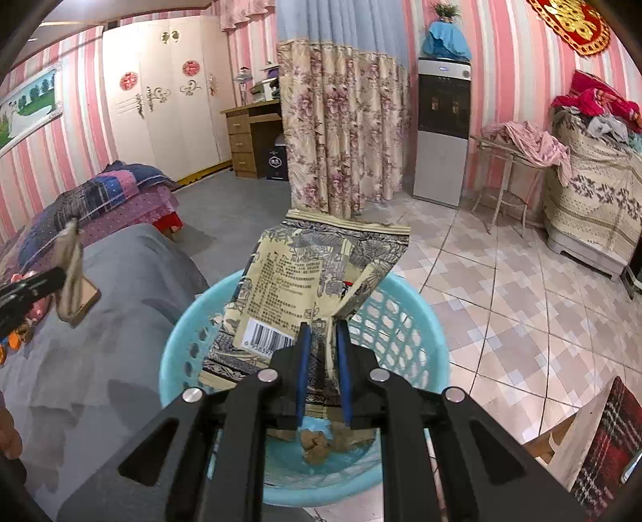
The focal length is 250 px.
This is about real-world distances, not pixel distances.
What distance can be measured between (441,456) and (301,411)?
0.05m

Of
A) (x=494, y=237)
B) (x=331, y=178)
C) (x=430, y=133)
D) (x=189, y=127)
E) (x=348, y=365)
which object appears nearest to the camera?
(x=348, y=365)

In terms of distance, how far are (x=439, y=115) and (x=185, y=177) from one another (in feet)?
8.46

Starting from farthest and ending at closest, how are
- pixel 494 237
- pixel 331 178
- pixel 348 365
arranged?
pixel 494 237, pixel 331 178, pixel 348 365

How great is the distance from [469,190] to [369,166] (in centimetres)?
92.3

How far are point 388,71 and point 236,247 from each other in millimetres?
1299

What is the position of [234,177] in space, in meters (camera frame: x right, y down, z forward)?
(-0.925, -0.915, 2.392)

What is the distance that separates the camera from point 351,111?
1.01 metres

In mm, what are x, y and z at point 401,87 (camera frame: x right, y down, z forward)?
(505, -1122, 1219)

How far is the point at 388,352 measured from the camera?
10.87 inches

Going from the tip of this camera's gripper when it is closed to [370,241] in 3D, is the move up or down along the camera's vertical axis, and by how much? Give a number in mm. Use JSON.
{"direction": "up", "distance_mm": 49}

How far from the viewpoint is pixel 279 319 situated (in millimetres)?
131

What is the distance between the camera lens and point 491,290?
881mm

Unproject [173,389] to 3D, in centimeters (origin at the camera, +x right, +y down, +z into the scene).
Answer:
(-12.4, 10.5, 16.0)

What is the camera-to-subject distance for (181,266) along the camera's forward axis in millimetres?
439

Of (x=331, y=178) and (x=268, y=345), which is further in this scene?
(x=331, y=178)

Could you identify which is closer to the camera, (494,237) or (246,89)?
(494,237)

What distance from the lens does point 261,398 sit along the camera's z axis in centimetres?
6.5

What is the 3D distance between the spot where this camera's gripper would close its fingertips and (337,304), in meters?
0.02

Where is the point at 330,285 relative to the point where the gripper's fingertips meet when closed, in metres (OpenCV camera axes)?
(0.004, -0.025, 0.009)

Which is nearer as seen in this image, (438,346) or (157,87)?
(438,346)

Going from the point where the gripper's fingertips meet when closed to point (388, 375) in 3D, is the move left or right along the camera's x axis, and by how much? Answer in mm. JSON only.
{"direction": "right", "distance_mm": 21}

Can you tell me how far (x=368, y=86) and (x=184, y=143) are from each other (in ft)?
7.16

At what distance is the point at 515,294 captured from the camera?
84.1 centimetres

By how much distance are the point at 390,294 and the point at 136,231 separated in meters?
0.48

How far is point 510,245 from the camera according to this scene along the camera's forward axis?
113.6 centimetres

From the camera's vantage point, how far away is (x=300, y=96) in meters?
0.80
